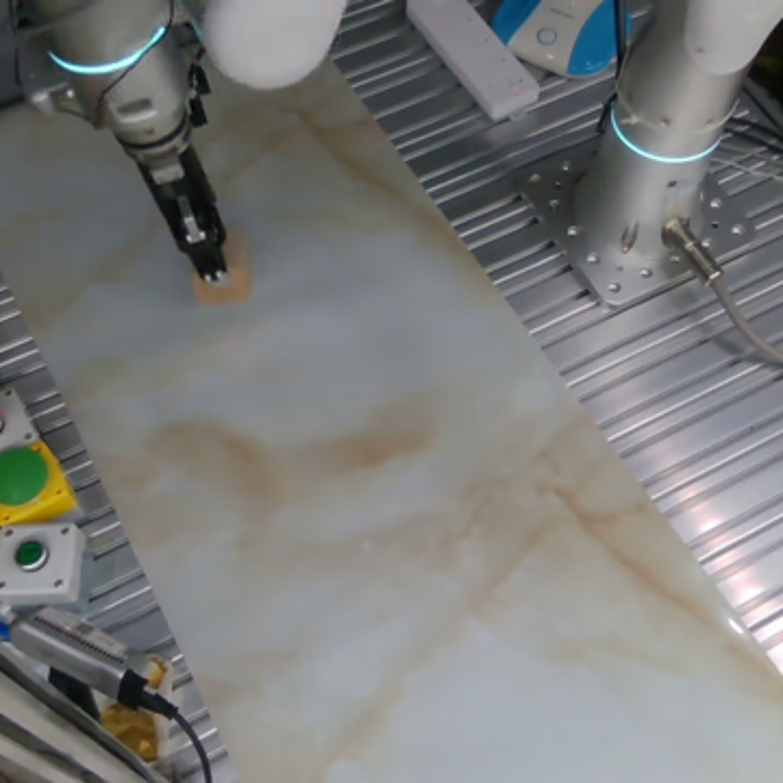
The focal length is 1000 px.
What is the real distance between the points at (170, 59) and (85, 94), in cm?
7.5
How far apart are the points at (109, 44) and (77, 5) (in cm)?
4.2
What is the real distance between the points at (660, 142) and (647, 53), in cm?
10.3
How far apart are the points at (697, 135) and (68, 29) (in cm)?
63.4
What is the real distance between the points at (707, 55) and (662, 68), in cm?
5.0
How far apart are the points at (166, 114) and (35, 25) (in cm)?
12.8
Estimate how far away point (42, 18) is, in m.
0.750
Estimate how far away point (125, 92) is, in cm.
81.6
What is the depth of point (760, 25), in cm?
93.1
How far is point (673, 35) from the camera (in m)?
0.949
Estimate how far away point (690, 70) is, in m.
0.970
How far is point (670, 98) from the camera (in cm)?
100.8
